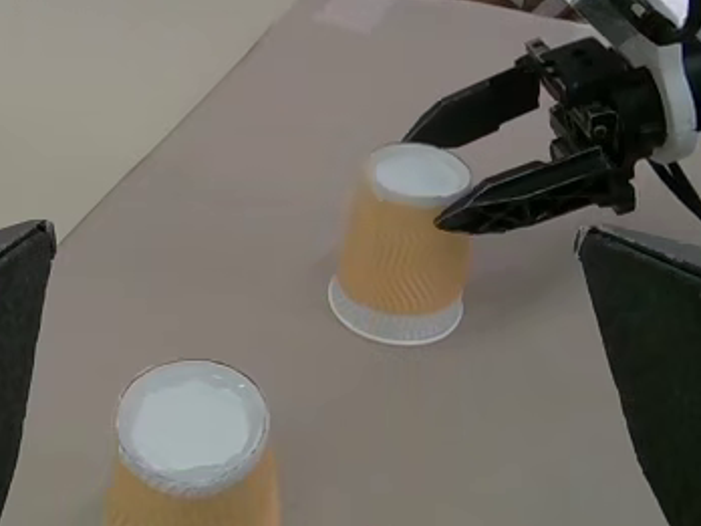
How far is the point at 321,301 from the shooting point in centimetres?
44.0

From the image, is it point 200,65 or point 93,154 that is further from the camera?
point 200,65

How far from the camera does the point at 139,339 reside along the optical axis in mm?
402

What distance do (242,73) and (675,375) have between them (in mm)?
608

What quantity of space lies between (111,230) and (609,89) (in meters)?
0.286

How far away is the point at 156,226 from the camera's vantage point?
47.8 cm

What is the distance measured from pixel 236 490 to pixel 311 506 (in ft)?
0.309

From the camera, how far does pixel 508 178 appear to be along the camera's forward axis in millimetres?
374

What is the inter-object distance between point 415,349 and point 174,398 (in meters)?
0.177

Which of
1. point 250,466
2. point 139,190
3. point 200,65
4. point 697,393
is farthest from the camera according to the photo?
point 200,65

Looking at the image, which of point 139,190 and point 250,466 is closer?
point 250,466

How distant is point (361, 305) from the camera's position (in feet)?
1.393

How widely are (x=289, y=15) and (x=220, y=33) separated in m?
0.083

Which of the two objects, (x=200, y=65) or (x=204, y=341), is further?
(x=200, y=65)

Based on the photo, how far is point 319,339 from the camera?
16.41 inches

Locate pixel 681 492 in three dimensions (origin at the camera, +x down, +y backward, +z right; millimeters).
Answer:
(23, -86, 33)

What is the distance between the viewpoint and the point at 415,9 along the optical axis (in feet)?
2.636

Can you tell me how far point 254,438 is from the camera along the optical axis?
0.842 feet

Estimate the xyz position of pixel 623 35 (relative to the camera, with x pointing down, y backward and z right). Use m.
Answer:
(-0.103, -0.367, 0.122)

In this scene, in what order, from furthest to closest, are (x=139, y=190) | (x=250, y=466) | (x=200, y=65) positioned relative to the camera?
(x=200, y=65)
(x=139, y=190)
(x=250, y=466)

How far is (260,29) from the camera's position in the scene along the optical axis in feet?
2.410

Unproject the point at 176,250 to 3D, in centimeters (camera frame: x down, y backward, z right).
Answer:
(-0.7, -46.2, -10.3)

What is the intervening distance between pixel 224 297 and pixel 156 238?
67mm
